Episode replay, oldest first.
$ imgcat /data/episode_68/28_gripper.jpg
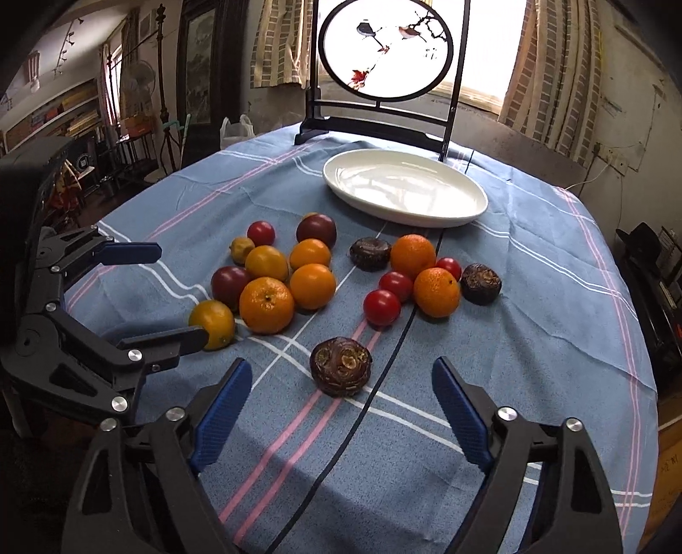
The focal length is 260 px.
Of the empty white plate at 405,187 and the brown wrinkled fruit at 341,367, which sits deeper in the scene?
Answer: The empty white plate.
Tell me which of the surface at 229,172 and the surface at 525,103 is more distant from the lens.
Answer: The surface at 525,103.
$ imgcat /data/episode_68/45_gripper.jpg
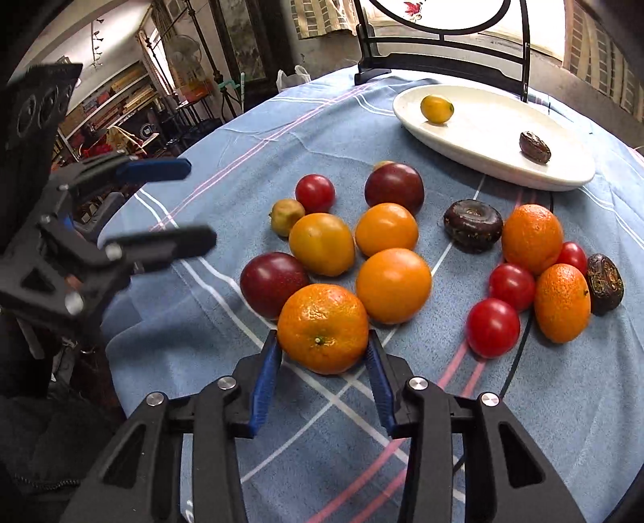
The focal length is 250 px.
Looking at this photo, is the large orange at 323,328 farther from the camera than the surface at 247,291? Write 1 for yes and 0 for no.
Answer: 0
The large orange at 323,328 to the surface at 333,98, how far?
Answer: 41.2 centimetres.
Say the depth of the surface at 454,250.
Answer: 14.8 centimetres.
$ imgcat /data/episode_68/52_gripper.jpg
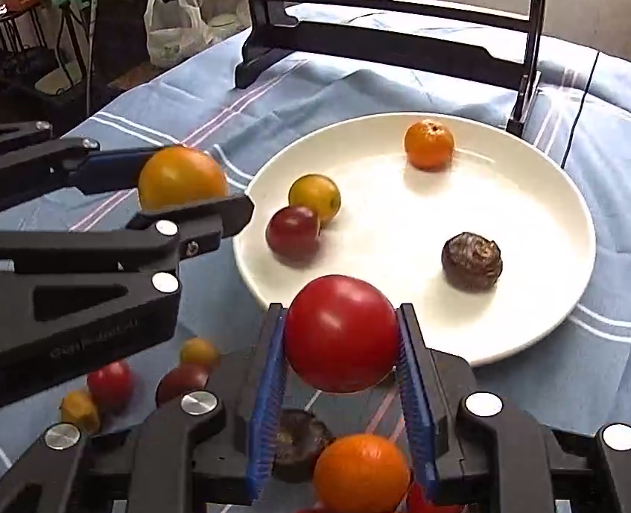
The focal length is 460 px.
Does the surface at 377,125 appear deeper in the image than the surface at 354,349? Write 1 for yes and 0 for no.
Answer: 1
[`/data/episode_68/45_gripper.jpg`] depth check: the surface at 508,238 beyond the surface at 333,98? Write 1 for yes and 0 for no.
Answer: 0
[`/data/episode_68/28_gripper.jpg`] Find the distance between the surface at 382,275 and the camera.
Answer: 23.4 centimetres.
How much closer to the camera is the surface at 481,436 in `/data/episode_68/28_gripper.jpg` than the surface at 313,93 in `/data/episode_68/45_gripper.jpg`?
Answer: 32.1 centimetres.
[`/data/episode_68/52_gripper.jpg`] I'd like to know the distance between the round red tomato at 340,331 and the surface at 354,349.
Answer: 0.5 centimetres.
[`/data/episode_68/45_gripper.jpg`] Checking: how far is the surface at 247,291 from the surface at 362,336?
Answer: 6.9 centimetres.
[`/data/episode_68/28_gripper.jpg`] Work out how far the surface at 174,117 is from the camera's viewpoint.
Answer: 140.1 centimetres.
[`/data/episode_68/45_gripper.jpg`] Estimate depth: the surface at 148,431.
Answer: 4.7 centimetres.
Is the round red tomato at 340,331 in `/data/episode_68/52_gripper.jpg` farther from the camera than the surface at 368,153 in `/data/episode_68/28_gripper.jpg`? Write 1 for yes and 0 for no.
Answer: 0
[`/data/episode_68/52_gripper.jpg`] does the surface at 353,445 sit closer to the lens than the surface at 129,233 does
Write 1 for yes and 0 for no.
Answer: 0
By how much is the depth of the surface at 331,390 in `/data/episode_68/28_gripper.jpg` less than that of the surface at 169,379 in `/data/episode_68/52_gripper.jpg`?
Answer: 7.7 centimetres.
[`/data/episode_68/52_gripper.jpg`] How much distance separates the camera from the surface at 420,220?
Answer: 34.3 centimetres.
